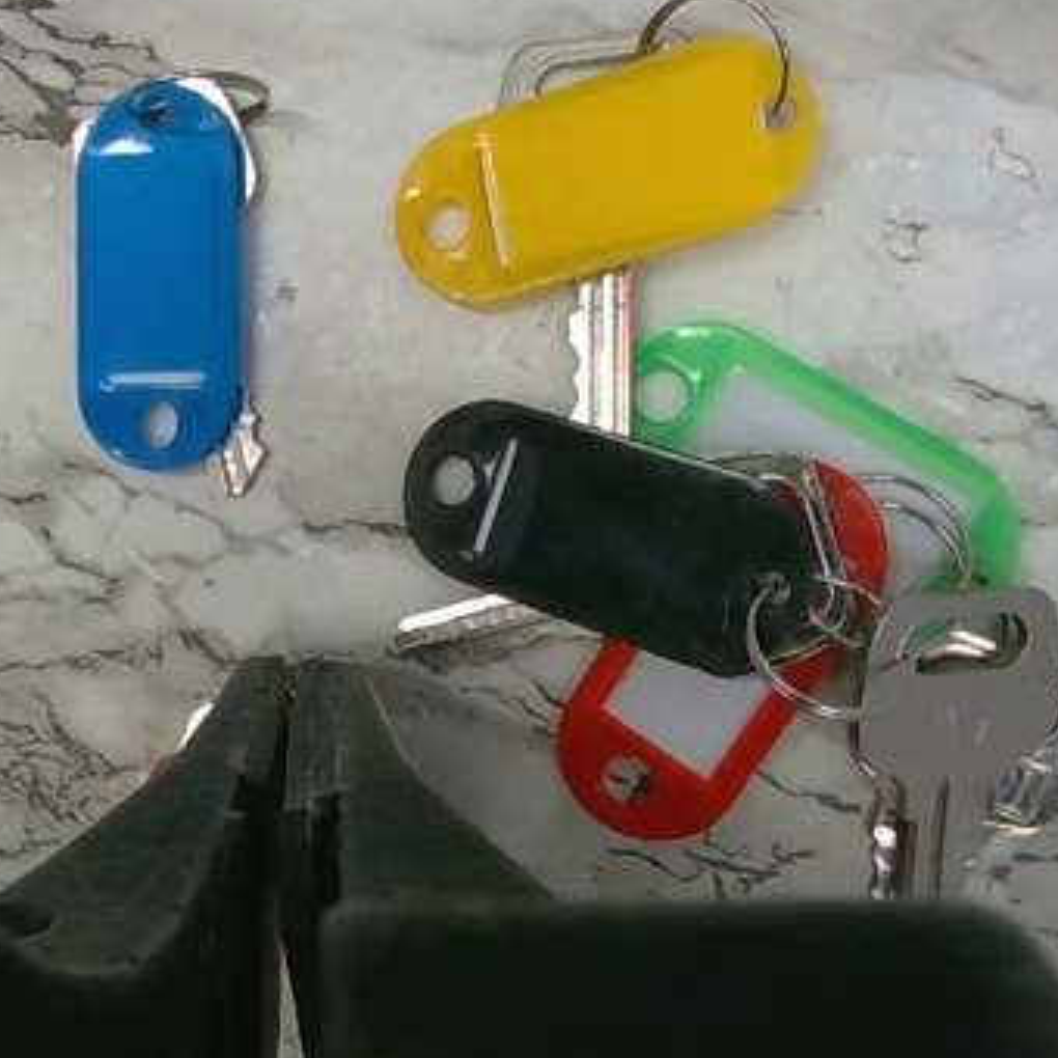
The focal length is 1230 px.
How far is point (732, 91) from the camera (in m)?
0.134
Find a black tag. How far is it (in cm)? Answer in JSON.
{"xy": [599, 536], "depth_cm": 13.8}
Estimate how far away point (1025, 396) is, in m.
0.135
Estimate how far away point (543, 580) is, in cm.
14.2
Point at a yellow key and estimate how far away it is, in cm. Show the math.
Location: (605, 166)
Opposite edges: (395, 240), (817, 99)
Span in the image = √((817 - 395)² + (240 - 99)²) = 445 px
True span ≈ 5.0 cm
Depth = focal length · true span / span in the image = 1230 · 5.0 / 445 = 13.8 cm
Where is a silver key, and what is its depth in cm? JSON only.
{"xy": [959, 689], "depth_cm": 12.9}
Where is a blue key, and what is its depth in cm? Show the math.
Location: (163, 278)
Opposite edges: (169, 79), (169, 471)
Span in the image = 471 - 79 = 392 px
True span ≈ 4.9 cm
Depth = focal length · true span / span in the image = 1230 · 4.9 / 392 = 15.4 cm
